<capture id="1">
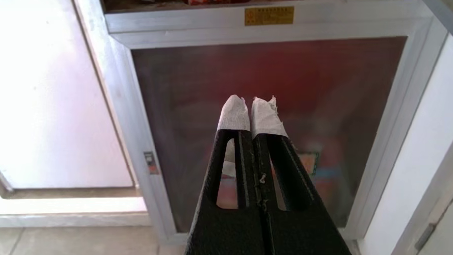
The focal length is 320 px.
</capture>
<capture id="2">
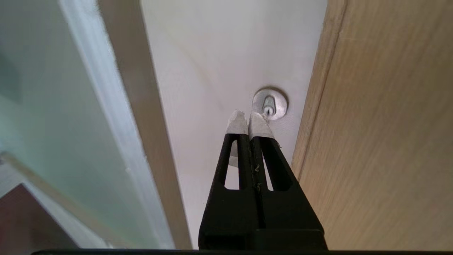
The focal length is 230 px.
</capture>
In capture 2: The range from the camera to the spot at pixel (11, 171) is 59.0 cm.
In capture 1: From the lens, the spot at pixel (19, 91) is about 98.8 cm away.
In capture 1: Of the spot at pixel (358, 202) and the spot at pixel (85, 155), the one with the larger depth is the spot at pixel (85, 155).
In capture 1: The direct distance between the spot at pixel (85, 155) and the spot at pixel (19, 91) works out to 31.0 cm.
